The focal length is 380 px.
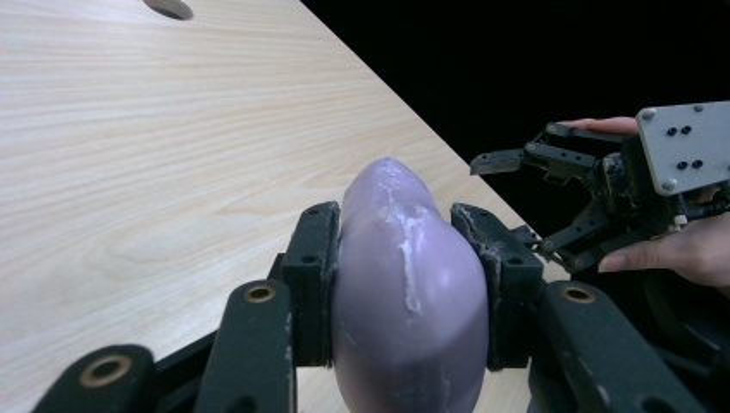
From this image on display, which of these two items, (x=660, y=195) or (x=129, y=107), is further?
(x=129, y=107)

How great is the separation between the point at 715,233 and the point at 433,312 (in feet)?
0.906

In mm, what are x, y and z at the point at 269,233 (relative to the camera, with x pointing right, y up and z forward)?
(-71, -19, 277)

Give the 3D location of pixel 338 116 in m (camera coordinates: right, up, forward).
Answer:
(-0.032, 0.106, 0.439)

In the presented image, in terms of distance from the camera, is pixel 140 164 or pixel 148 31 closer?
pixel 140 164

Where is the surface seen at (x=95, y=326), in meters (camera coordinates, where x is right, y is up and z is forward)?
(-0.135, -0.060, 0.185)

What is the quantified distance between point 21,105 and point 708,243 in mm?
453

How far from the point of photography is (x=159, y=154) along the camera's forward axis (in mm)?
271

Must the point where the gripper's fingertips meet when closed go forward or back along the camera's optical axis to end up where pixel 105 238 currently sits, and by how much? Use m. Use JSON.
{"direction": "forward", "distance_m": 0.100}

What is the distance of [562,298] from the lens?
2.65 inches

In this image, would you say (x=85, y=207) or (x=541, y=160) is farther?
(x=541, y=160)

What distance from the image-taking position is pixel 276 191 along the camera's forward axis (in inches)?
12.14

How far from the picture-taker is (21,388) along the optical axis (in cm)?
15.8

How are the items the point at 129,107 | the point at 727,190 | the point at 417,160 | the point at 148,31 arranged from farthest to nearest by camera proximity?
1. the point at 417,160
2. the point at 148,31
3. the point at 129,107
4. the point at 727,190

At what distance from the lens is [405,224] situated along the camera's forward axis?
76mm

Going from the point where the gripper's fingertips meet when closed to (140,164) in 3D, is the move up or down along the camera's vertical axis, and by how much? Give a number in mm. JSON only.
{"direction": "up", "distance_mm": 37}

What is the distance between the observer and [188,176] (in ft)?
0.892

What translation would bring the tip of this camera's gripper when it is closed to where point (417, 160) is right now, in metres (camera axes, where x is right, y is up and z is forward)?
(0.056, 0.065, 0.355)

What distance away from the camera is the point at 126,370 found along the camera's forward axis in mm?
53

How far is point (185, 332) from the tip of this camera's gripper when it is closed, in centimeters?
15.4

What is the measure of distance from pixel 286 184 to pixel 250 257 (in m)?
0.084

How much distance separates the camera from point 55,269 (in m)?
0.191

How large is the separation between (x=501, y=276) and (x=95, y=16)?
0.414m

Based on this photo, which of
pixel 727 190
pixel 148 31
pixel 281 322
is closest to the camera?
pixel 281 322

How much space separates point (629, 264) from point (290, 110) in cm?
32.6

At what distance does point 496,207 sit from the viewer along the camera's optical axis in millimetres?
500
